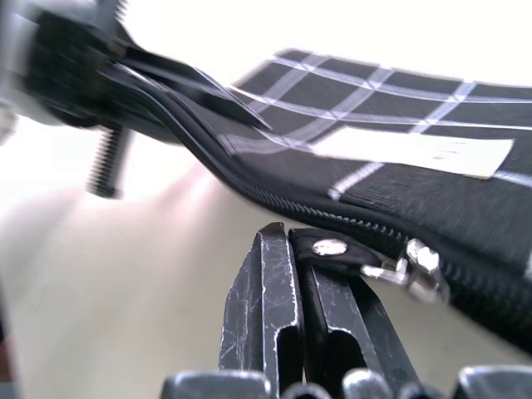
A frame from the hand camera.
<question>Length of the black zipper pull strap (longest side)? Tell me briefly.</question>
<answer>2.1 centimeters end to end.</answer>
